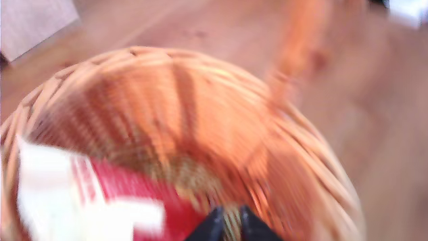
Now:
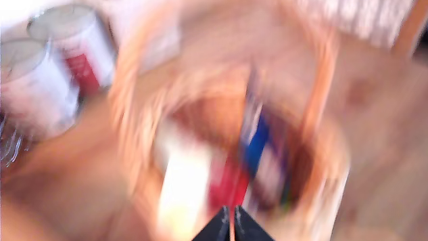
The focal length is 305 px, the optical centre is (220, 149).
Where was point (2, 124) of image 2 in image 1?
out of view
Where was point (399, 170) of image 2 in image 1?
[373, 169]
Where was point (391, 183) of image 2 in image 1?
[367, 188]
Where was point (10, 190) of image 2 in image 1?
out of view
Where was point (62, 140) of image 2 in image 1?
out of view
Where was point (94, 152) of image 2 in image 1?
out of view
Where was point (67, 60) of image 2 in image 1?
out of view
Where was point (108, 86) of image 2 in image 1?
out of view
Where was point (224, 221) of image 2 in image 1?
on the gripper
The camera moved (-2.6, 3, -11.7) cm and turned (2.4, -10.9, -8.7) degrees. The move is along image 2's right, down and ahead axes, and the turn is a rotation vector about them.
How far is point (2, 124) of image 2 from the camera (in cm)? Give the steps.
In image 1: out of view, so can't triangulate
Estimated depth ≈ 43.2 cm
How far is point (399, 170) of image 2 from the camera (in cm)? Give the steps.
In image 1: (373, 169)
Lens distortion: small
Corrected for the turn = (373, 169) rotated by (-2.4, 10.9, 8.7) degrees = (449, 216)
Disparity in x = 449 - 399 = 50 px
Pixels from centre = 449 - 220 = 229 px
Depth = (focal length × move right - pixels from centre × move ahead) / disparity = (305 × (-2.6) - 229 × (-11.7)) / 50 = (-793 - (-2679.3)) / 50 = 1886.3 / 50 = 37.7 cm
